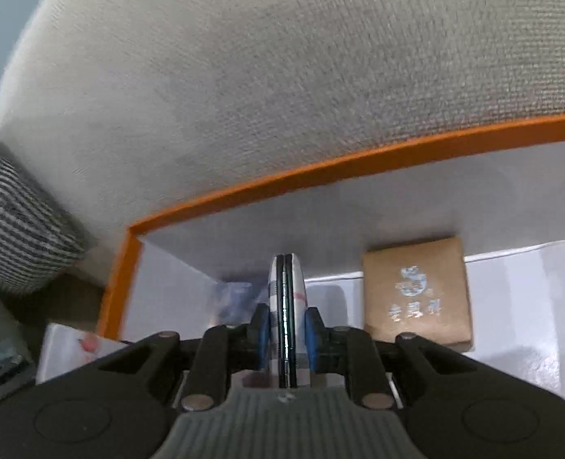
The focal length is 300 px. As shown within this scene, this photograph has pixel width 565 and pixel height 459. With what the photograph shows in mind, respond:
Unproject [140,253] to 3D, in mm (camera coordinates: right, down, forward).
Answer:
(-96, 15, 188)

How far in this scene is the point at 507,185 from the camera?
10.1 cm

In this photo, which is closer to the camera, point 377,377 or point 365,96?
point 377,377

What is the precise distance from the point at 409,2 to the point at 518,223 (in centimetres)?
12.0

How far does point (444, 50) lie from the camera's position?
81 mm

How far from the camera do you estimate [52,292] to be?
34.8 centimetres

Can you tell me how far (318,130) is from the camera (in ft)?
0.395

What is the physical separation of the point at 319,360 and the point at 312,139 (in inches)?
3.42

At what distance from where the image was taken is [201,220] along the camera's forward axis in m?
0.158

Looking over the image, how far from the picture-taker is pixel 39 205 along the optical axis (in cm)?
19.1

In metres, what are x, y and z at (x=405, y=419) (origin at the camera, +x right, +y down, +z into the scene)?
(0.024, 0.038, 0.048)

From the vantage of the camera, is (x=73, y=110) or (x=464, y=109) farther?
(x=73, y=110)

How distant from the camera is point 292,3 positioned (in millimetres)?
84

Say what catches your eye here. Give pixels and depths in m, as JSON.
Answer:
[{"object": "brown square packet", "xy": [416, 292], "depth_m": 0.139}, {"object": "thin round compact", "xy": [287, 292], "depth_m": 0.134}]

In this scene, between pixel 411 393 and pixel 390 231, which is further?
pixel 390 231

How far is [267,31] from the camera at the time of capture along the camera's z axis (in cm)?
9.4

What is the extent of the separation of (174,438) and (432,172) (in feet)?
0.382

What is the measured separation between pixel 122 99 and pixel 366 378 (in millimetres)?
157
